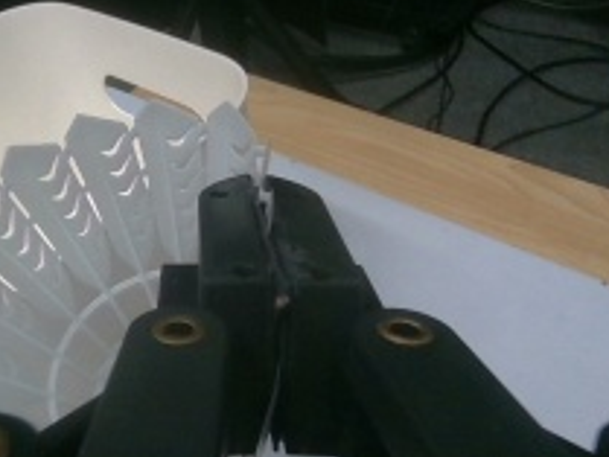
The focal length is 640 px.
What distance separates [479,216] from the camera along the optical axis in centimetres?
43.4

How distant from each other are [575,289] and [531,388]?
0.07 m

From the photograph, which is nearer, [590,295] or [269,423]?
[269,423]

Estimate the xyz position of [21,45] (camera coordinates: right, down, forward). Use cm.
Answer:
(-16.0, -10.5, 33.6)

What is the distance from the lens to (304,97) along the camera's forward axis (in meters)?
0.54

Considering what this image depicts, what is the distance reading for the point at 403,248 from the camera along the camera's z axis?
1.280 ft

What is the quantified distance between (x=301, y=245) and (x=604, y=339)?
29.9 cm

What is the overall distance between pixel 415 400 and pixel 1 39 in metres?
0.34

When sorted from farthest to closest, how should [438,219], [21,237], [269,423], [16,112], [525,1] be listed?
[525,1] > [438,219] > [16,112] > [21,237] > [269,423]

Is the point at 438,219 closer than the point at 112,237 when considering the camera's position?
No

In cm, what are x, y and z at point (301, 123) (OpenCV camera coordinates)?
(-0.4, -8.4, 51.2)

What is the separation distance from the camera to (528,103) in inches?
59.56

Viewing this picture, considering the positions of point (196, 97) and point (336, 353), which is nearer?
point (336, 353)

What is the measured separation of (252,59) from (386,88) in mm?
345

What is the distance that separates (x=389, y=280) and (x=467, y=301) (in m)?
0.04

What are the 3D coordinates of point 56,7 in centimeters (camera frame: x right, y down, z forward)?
(-13.3, -12.0, 32.1)

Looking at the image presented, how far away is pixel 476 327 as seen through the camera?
1.150 feet

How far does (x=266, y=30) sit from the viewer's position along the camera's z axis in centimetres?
148.8

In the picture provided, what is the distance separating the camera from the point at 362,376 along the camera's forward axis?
0.07 metres

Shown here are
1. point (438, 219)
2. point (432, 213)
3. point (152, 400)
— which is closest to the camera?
point (152, 400)

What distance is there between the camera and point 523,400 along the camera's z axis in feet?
1.06

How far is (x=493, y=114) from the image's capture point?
149.2 cm
